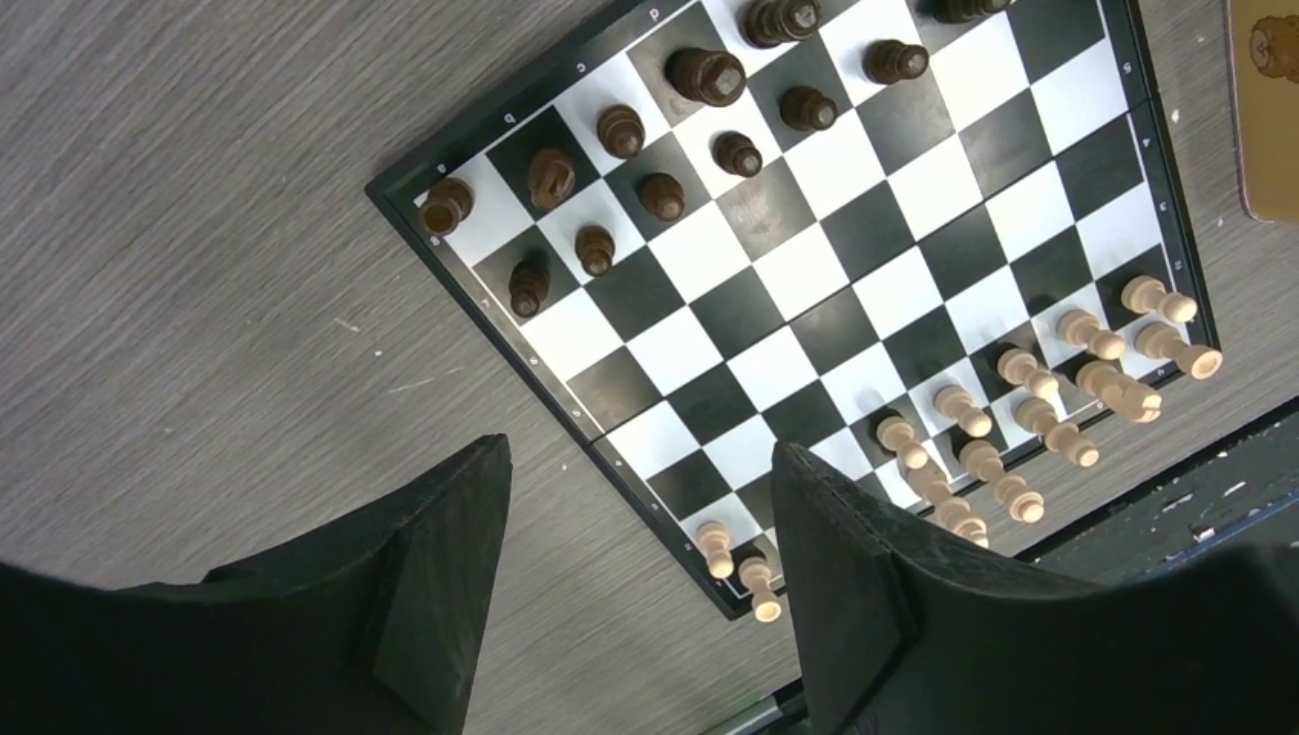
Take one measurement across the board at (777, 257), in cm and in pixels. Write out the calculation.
Real size: about 28.0 cm
Edges: (543, 399), (1142, 37)
Size in pixels = sqrt((1142 - 543)^2 + (399 - 37)^2) = 700 px
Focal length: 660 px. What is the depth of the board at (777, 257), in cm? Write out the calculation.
Distance = focal length * real size / size in pixels = 660 * 28.0 / 700 = 26.4 cm
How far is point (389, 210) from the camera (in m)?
0.251
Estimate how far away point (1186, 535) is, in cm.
39.3
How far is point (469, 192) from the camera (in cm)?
25.1
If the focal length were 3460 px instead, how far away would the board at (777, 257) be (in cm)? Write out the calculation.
Distance = focal length * real size / size in pixels = 3460 * 28.0 / 700 = 138.4 cm
